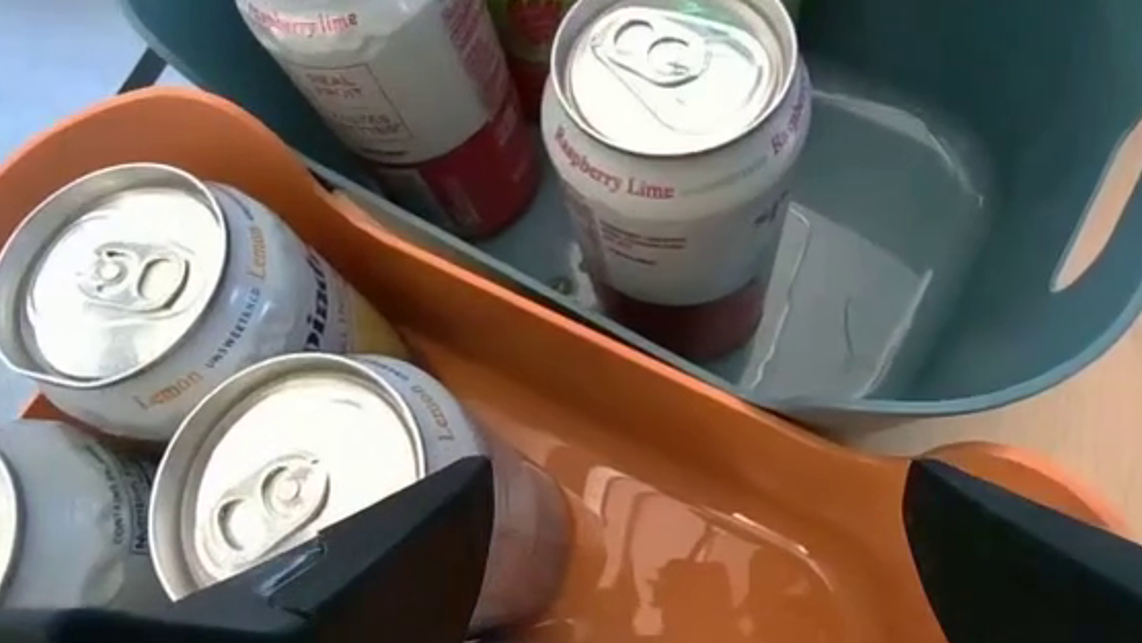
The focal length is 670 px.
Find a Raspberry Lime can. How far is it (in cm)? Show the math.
Pixel: (676, 165)
Opposite edges: (561, 180), (789, 180)
Size in the image = 789 - 561 = 228 px
True size ≈ 5.3 cm
Distance = focal length × true size / size in the image = 670 × 5.3 / 228 = 15.6 cm
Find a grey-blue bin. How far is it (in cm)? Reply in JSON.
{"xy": [1023, 247], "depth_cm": 20.8}
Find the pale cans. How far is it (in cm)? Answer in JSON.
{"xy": [292, 483], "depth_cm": 12.1}
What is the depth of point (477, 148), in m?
0.23
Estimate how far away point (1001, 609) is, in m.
0.08
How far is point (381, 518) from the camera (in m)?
0.08
